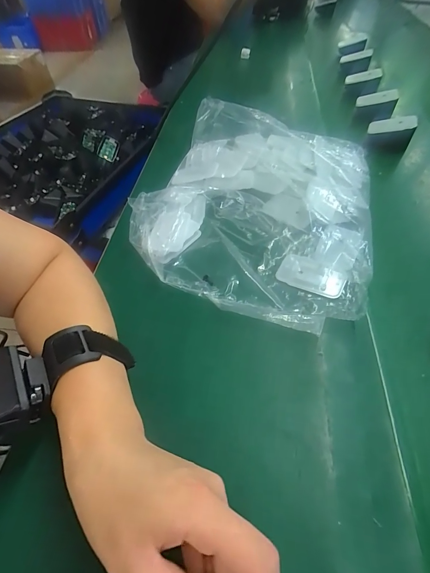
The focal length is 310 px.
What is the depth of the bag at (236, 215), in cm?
37.6
